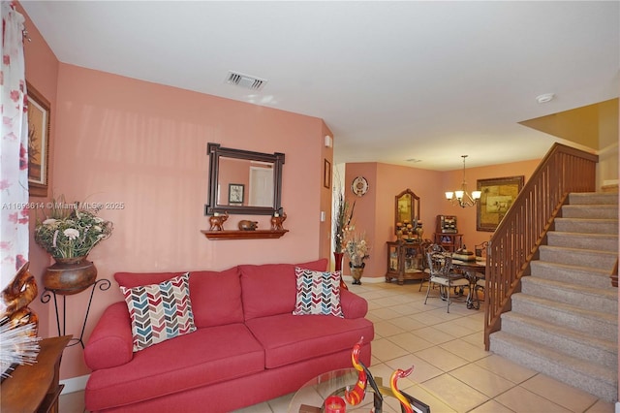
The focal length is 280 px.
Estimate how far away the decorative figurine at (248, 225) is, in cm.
285.7
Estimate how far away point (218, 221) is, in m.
2.697
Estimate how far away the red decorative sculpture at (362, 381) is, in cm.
145.1
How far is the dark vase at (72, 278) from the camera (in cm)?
192.4
